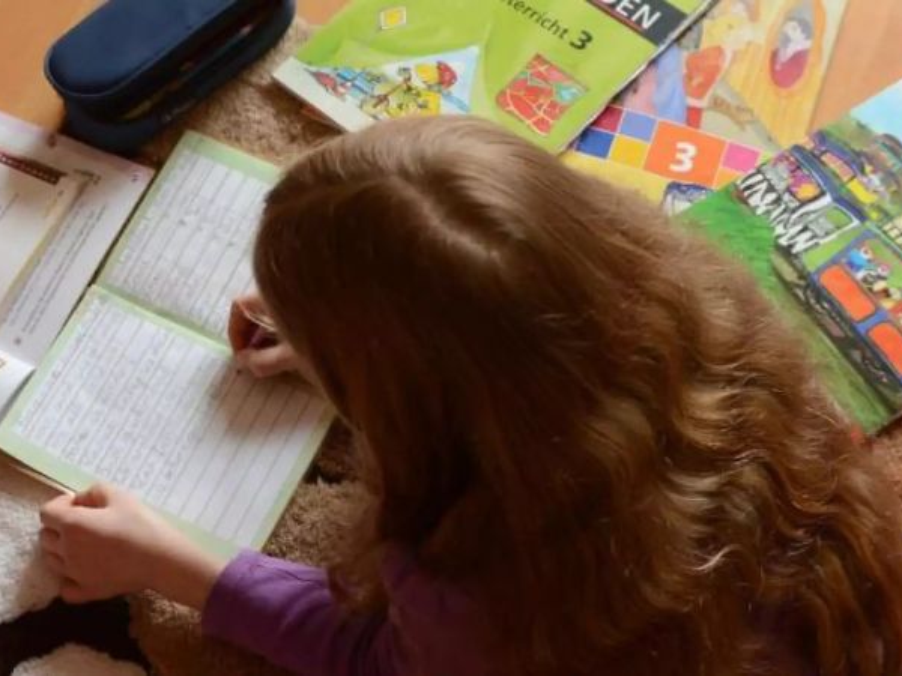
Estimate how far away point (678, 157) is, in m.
0.881
